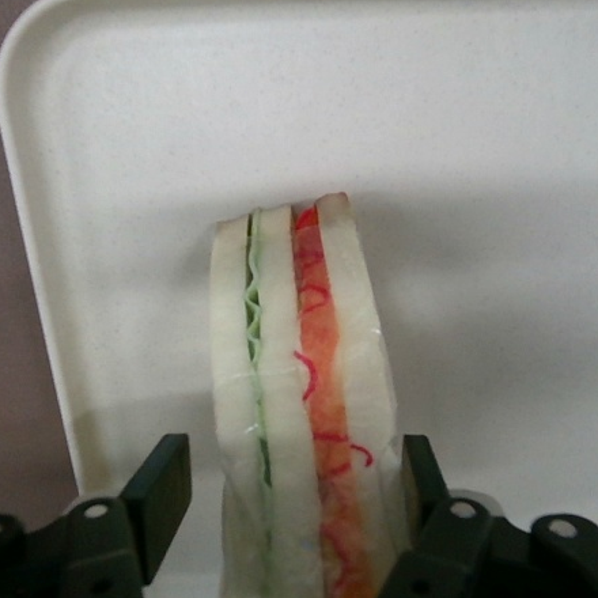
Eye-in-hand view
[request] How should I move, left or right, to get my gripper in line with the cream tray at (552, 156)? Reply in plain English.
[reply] To bring the tool in line with the cream tray at (552, 156), nudge it right.
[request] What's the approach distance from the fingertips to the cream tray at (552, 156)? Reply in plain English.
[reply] Along the tool axis, the cream tray at (552, 156) sits beyond the tool tip by 41mm.
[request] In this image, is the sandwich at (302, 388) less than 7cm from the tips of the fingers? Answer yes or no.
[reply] Yes.
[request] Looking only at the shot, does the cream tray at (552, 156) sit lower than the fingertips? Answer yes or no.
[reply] No.
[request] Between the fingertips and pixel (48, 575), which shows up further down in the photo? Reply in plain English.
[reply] In the photo, pixel (48, 575) appears further down.
